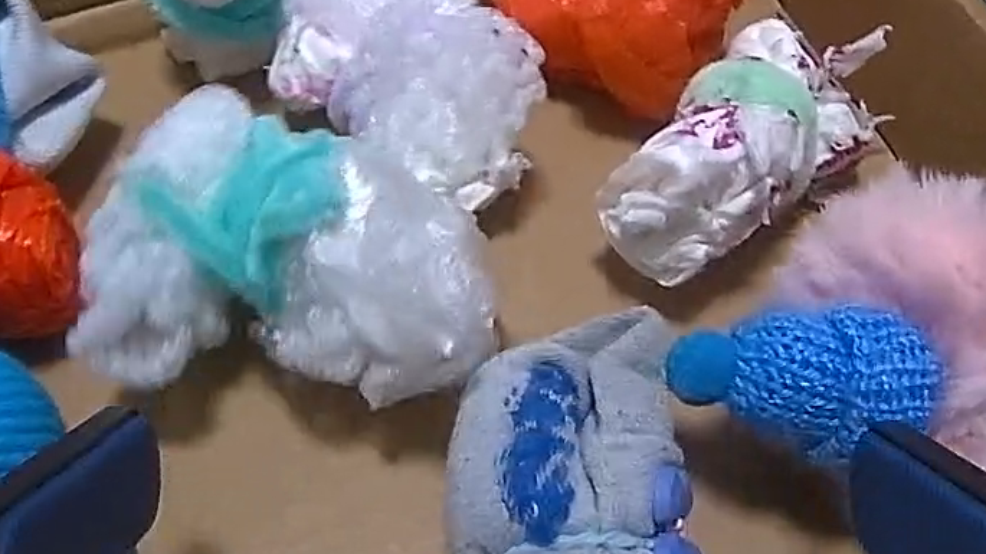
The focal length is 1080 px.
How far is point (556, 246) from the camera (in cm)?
22.9
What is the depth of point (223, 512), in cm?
18.9
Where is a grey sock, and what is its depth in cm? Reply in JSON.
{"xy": [589, 530], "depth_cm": 16.8}
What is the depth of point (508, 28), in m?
0.227
